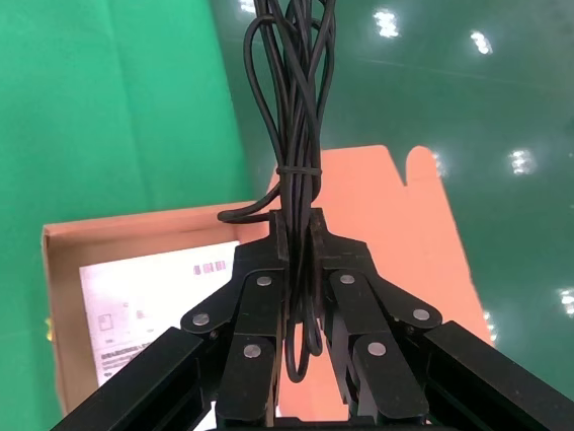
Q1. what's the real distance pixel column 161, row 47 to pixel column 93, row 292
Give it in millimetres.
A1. 257 mm

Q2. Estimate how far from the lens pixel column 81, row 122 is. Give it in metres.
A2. 0.414 m

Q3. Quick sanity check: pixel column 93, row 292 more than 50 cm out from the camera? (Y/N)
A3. N

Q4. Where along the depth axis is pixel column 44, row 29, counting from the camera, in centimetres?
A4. 42.7 cm

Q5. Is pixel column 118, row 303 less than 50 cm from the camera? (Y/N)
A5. Y

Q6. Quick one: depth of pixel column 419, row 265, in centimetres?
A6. 45.7 cm

